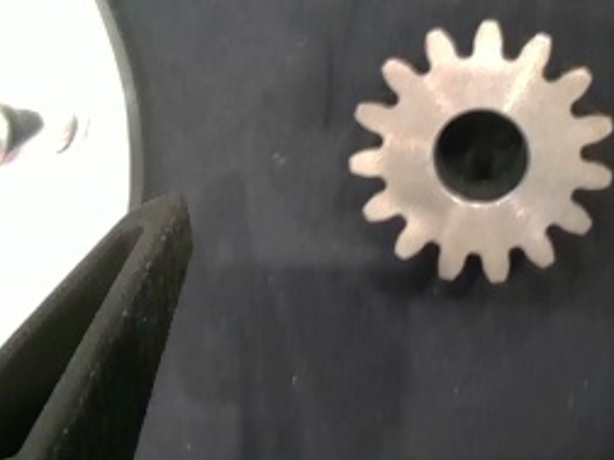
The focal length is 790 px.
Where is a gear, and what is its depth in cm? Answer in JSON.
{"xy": [478, 164], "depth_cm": 14.9}
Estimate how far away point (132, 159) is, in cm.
15.1
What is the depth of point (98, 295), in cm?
10.2
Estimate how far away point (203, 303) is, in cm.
16.3
